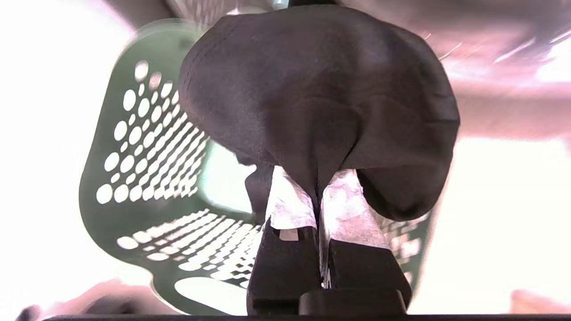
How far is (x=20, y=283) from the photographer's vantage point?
1.963 feet

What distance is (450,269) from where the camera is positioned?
24.08 inches

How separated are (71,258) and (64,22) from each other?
0.474m

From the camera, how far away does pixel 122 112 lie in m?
0.363

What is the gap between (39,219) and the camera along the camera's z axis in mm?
604

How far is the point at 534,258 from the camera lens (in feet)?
2.023

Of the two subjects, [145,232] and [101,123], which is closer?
[101,123]

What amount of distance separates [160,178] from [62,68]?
277 millimetres

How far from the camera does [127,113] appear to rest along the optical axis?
0.371 metres

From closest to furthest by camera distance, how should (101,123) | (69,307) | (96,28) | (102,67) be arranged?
1. (101,123)
2. (96,28)
3. (102,67)
4. (69,307)

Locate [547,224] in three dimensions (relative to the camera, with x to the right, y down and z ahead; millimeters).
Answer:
(554, 134, 615)

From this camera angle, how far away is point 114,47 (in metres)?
0.431

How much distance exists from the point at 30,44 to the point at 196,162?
0.302 meters

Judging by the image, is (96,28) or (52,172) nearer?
(96,28)

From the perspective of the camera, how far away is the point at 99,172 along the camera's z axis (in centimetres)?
35.1

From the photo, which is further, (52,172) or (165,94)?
(52,172)

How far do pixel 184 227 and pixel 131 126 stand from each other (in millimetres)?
171

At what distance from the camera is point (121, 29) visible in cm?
39.6

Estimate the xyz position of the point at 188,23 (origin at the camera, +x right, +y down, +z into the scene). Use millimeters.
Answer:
(-113, -159, 332)

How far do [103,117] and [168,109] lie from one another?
12.1 centimetres

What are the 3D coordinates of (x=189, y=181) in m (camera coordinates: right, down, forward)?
(-0.183, 0.037, 0.547)

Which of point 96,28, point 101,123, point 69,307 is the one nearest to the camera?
point 101,123

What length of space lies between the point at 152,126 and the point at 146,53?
11.2cm
